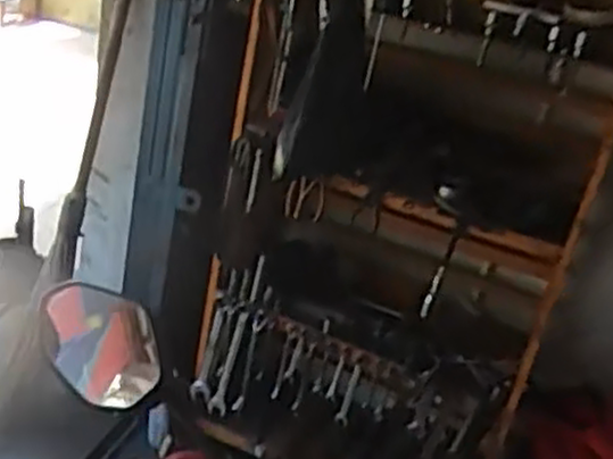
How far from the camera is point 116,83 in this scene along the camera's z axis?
185.0cm

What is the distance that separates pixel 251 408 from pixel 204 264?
1.051 feet

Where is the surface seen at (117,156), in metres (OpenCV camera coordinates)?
(-0.427, -0.166, 1.885)

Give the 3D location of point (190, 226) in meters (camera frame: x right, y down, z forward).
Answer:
(-0.240, -0.005, 1.752)

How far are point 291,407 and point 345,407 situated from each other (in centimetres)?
10.6

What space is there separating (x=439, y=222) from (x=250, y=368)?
1.686 ft

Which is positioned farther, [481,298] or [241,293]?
[481,298]

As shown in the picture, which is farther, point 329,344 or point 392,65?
point 329,344

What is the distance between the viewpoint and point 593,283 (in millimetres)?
1853

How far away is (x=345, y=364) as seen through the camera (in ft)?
5.82

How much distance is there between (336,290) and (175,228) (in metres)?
0.39

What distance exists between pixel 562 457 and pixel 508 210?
482mm

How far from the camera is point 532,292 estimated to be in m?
1.89

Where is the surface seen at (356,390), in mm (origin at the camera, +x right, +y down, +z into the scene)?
(93, 324, 1790)

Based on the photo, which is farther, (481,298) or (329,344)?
(481,298)

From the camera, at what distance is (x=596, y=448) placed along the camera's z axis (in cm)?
170.0

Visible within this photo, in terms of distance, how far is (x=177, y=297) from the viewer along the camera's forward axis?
1.81m

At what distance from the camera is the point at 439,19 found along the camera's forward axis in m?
1.54

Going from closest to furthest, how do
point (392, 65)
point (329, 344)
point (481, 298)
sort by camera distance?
point (392, 65) → point (329, 344) → point (481, 298)

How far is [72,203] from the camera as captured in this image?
1979 millimetres

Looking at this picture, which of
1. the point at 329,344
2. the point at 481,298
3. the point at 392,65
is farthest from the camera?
the point at 481,298

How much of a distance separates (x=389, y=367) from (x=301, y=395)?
18.7cm

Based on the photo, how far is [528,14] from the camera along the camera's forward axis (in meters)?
1.40
